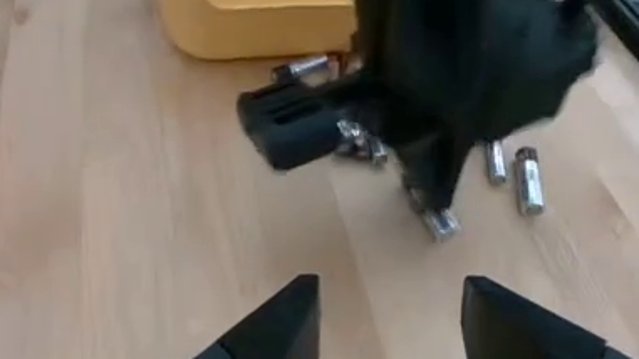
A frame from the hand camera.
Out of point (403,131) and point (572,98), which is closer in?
point (403,131)
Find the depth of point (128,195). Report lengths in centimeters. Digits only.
29.2
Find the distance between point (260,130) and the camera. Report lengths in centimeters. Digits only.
22.0
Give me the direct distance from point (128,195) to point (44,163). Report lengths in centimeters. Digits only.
5.0
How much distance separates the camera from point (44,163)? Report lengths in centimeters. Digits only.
29.8
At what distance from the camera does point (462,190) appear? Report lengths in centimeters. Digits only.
32.5
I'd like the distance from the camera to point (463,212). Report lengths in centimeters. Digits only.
31.4
